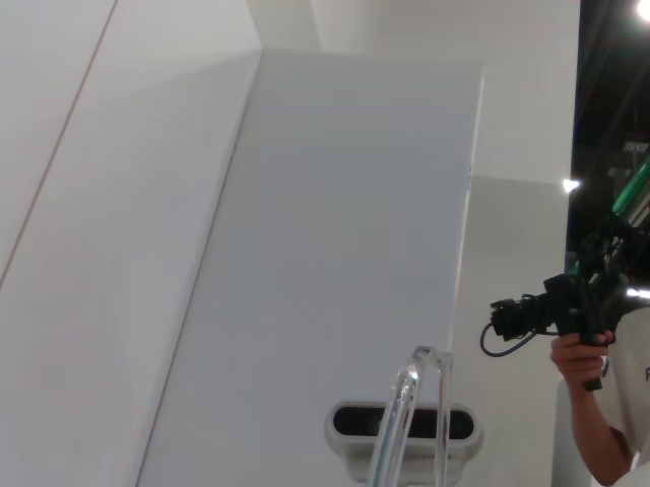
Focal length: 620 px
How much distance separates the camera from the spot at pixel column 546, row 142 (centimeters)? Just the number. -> 219.1
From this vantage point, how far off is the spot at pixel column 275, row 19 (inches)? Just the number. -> 51.7
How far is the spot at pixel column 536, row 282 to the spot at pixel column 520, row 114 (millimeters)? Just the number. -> 647
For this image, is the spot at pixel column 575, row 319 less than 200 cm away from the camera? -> yes
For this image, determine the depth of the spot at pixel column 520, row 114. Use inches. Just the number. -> 88.5
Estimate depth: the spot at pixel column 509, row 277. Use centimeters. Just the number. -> 201.1
